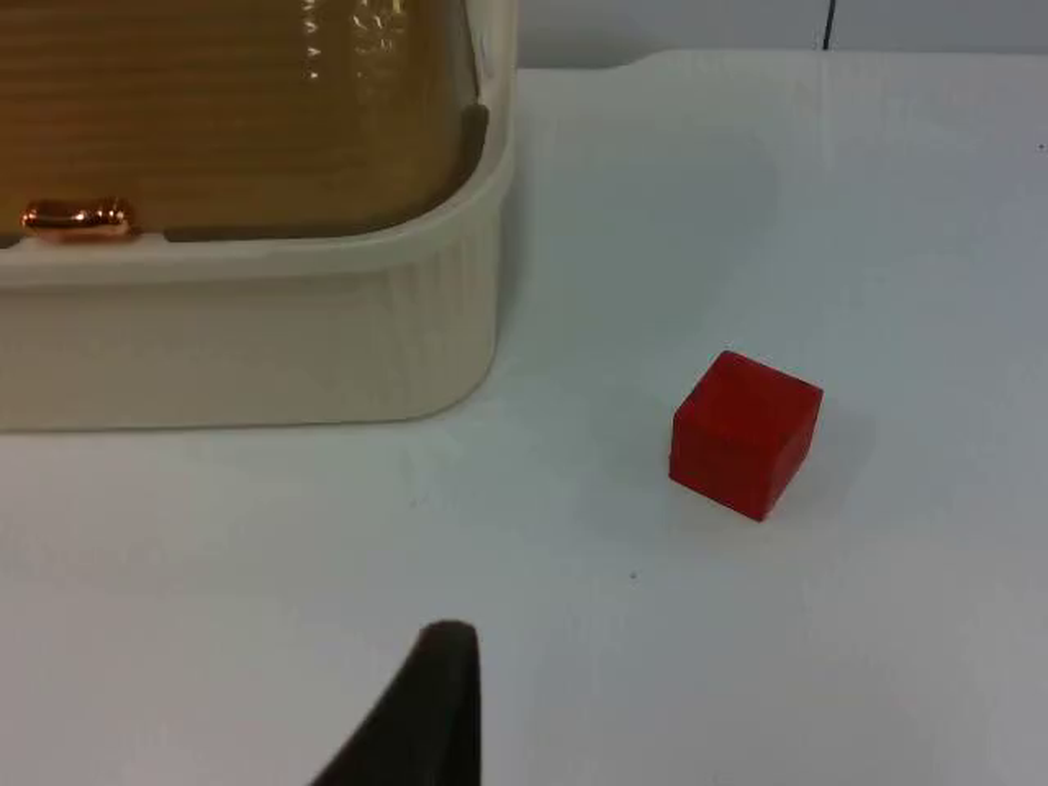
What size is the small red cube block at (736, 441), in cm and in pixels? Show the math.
Physical span ≈ 6.7 cm
Edges: (710, 498), (772, 367)
Span in the image = √((772 − 710)² + (498 − 367)²) = 145 px
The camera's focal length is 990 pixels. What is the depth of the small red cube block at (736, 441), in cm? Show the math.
Depth = focal length × physical span ÷ span in the image = 990 × 6.7 ÷ 145 = 45.7 cm
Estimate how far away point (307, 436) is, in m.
0.513
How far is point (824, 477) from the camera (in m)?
0.476
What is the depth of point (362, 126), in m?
0.409
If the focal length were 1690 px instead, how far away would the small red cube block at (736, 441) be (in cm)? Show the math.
Depth = focal length × physical span ÷ span in the image = 1690 × 6.7 ÷ 145 = 78.1 cm
